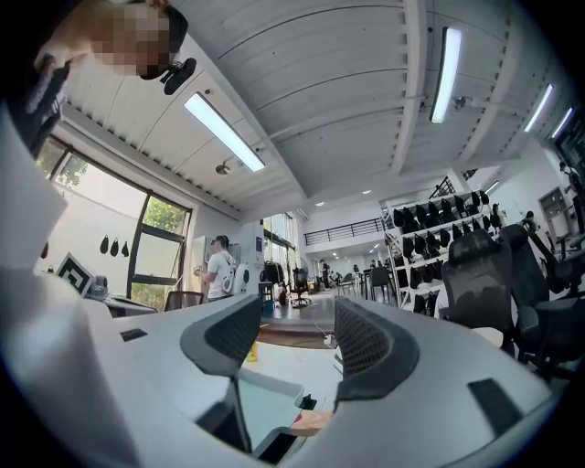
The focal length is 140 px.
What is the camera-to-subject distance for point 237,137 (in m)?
1.286

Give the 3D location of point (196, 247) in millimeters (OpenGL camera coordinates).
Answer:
(-1724, -289, -2150)

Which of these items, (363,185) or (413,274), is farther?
(363,185)

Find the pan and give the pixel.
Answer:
[270, 394]

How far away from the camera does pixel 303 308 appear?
3.406 meters

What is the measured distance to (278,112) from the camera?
1.358 metres

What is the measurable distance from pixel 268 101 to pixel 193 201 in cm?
230.5

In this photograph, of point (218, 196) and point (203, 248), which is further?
point (218, 196)

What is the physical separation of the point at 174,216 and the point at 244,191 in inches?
62.01

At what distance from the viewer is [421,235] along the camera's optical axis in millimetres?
1509

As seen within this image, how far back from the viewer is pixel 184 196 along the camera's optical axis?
2250 mm

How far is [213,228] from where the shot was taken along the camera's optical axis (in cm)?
279.6

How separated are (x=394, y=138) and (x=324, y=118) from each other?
1.231 m

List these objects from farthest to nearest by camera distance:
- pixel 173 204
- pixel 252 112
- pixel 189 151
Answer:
1. pixel 173 204
2. pixel 189 151
3. pixel 252 112

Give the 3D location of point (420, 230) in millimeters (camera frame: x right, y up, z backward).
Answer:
(1734, 1, -1513)

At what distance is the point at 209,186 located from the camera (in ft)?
8.102

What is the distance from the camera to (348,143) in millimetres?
1827

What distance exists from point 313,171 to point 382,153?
1267 mm
